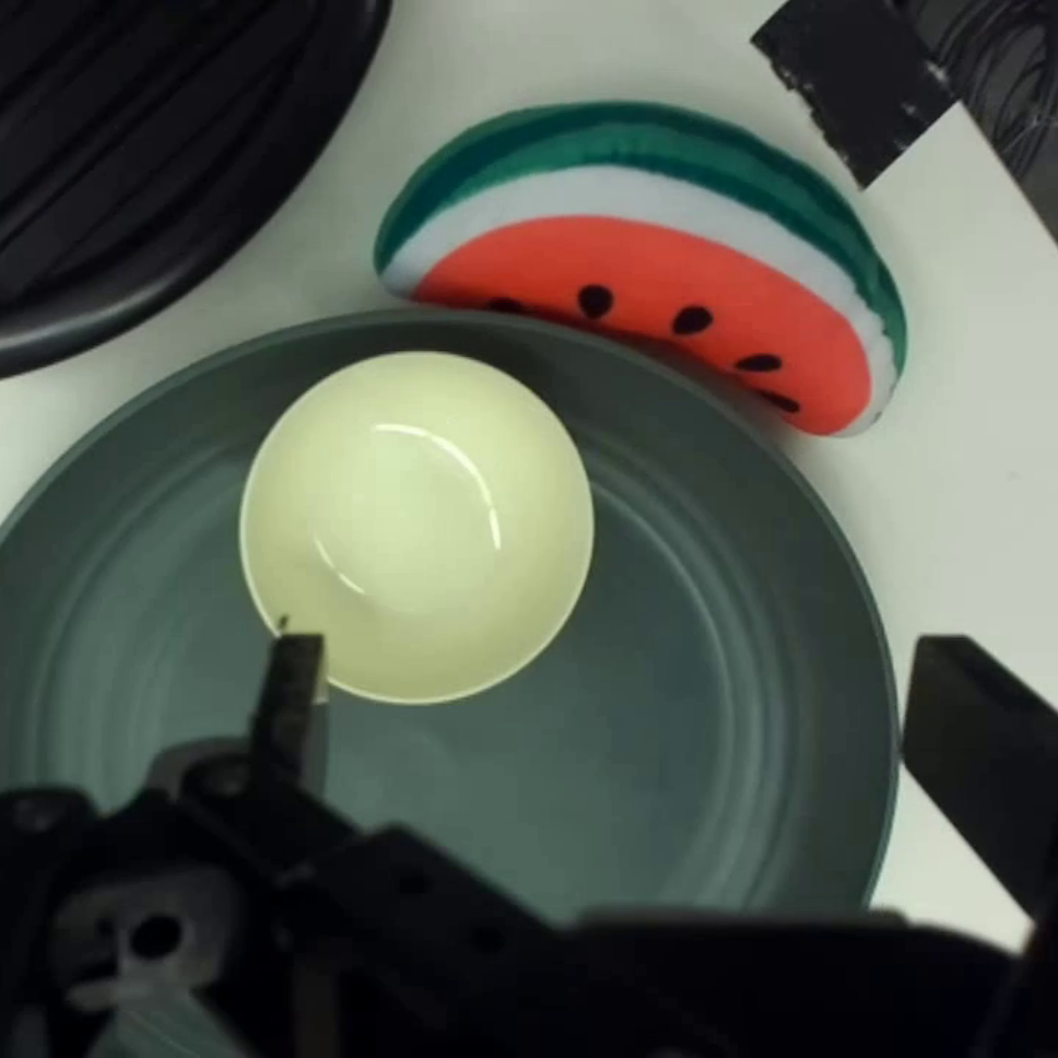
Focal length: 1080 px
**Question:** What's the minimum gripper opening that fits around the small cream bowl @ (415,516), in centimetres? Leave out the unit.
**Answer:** 8.5

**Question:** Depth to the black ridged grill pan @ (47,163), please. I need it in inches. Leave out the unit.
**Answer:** 10.3

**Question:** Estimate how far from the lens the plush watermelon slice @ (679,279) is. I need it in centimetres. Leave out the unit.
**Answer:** 23.9

